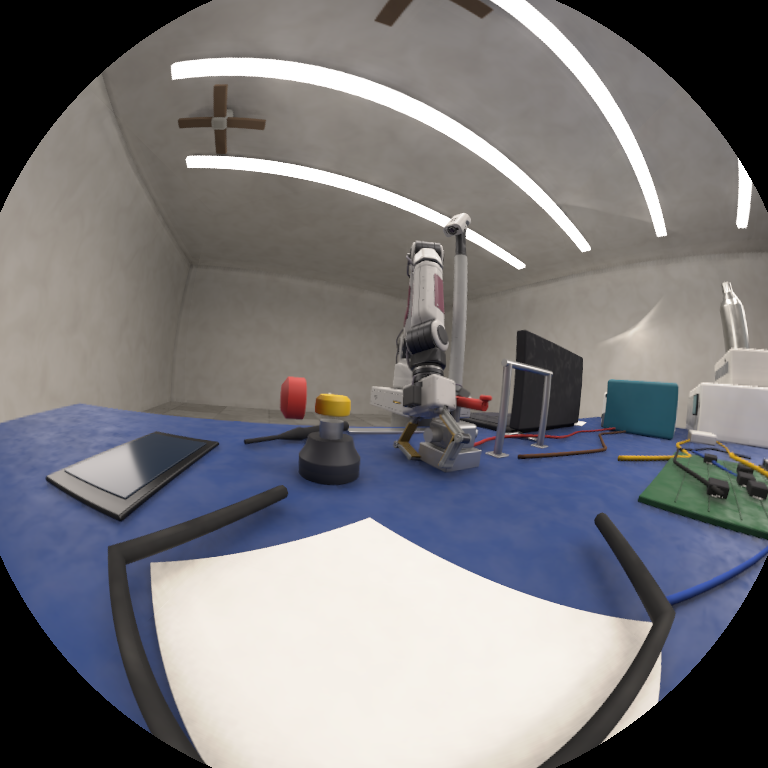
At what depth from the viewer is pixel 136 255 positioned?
2.008 meters

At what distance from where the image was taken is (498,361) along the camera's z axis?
5.193 metres

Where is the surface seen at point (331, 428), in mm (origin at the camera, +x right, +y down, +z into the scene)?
(-75, 64, 354)

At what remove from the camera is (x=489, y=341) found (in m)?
5.459

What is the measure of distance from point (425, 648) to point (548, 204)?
11.382ft

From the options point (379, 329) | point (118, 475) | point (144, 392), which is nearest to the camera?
point (118, 475)

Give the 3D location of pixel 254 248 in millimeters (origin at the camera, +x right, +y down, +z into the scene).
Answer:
(-2494, -2609, 3957)

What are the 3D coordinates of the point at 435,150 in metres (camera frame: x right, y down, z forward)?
(0.506, -2.295, 1.704)

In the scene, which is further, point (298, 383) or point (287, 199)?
point (287, 199)

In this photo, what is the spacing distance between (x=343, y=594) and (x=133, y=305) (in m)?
4.468

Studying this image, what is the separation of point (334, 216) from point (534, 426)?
143.88 inches

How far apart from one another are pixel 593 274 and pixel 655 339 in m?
1.611

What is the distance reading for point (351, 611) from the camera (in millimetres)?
115

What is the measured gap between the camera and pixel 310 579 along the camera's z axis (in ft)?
0.460

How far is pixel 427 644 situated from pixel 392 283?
20.144 feet

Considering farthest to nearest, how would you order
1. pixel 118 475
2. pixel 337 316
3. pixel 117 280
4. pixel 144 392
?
pixel 337 316, pixel 144 392, pixel 117 280, pixel 118 475

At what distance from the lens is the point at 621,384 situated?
3.005ft

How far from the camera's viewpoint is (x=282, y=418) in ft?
14.932

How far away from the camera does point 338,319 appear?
6.011 m

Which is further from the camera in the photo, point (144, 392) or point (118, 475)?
point (144, 392)

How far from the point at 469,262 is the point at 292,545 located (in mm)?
4871

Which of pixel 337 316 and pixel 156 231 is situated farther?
pixel 337 316

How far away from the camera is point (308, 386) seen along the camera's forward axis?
18.982ft
